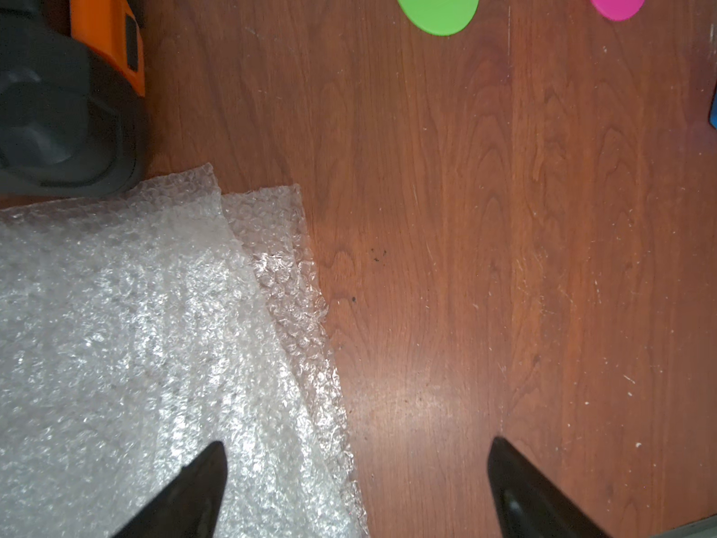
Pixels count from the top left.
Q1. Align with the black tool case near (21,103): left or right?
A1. left

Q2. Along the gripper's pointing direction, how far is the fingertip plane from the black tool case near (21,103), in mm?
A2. about 68 mm

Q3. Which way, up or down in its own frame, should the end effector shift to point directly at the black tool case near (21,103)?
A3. up

